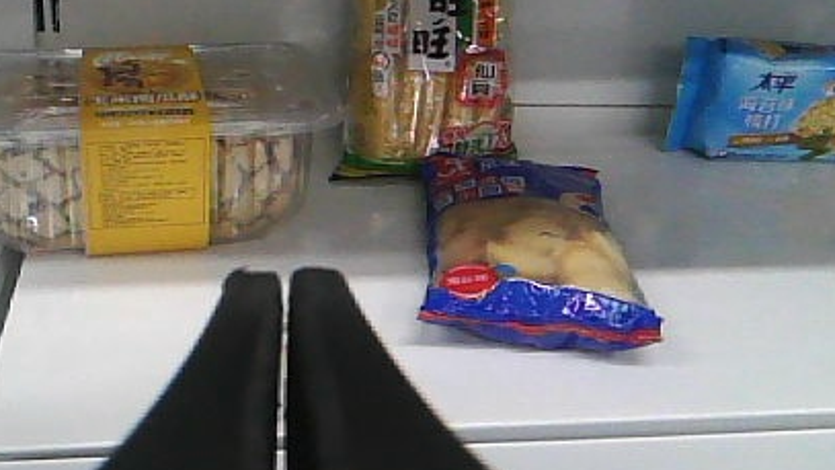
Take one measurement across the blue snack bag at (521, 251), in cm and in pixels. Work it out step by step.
Real size: about 10.4 cm
Opposite edges: (430, 248), (623, 256)
Size in the image = sqrt((623 - 430)^2 + (256 - 248)^2) = 193 px
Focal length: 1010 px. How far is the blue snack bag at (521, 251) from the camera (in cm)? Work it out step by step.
Depth = focal length * real size / size in the image = 1010 * 10.4 / 193 = 54.4 cm
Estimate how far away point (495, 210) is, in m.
0.598
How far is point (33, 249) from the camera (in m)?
0.606
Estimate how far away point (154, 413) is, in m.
0.085
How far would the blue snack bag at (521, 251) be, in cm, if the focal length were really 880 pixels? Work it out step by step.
Depth = focal length * real size / size in the image = 880 * 10.4 / 193 = 47.4 cm
